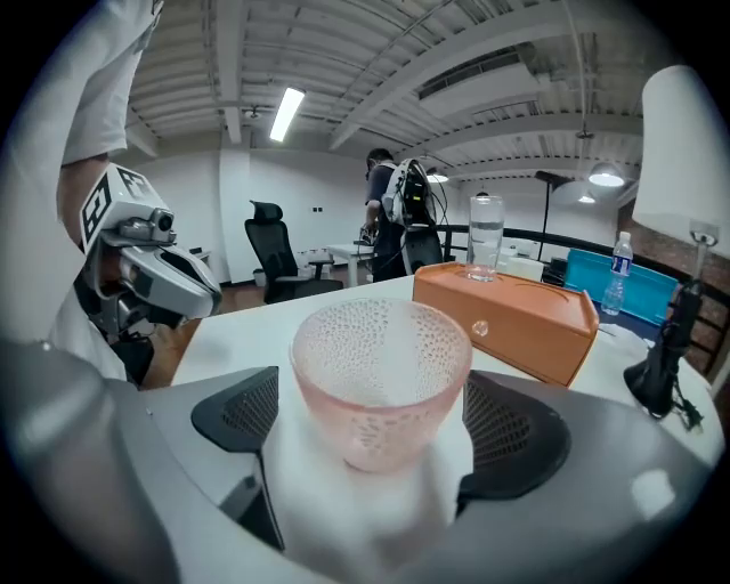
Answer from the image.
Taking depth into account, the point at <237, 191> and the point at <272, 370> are 151 inches apart.
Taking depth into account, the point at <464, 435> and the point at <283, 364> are 8 inches apart.
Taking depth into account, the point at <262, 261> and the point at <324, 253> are 109 inches apart.
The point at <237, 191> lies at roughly 99 inches from the camera.
